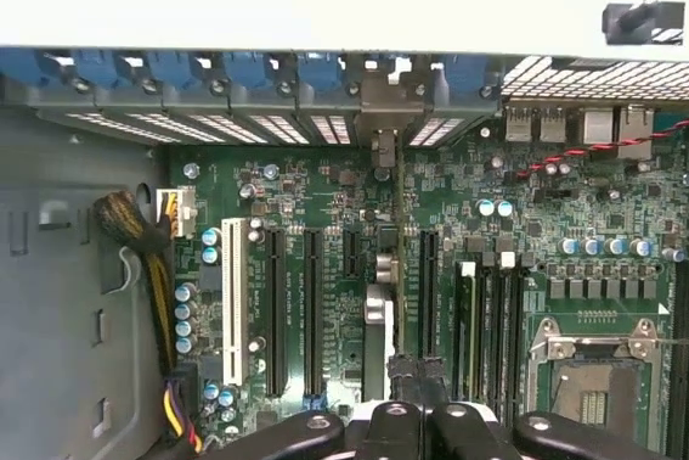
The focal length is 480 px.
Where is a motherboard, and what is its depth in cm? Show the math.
Pixel: (530, 278)
Endpoints: (176, 285), (675, 285)
Size in pixels = 675 - 176 = 499 px
Actual size ≈ 27.3 cm
Distance = focal length × actual size / size in pixels = 480 × 27.3 / 499 = 26.3 cm
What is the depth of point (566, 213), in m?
0.26
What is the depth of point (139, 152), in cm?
22.8
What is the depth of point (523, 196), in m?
0.26
